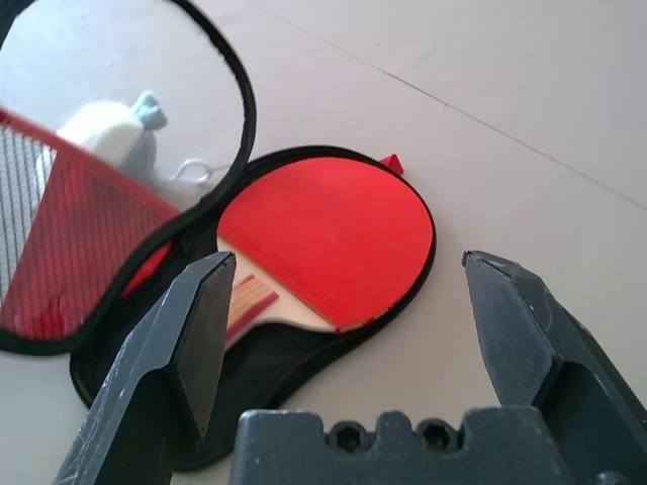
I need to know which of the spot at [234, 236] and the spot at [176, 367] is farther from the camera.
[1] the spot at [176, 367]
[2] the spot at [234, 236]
2
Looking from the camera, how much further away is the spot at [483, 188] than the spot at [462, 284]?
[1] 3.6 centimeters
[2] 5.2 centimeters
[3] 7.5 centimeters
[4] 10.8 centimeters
3
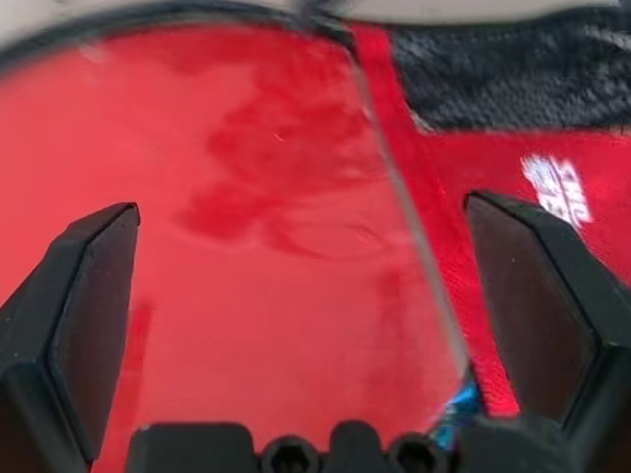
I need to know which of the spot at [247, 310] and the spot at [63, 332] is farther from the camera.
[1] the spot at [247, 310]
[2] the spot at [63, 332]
1
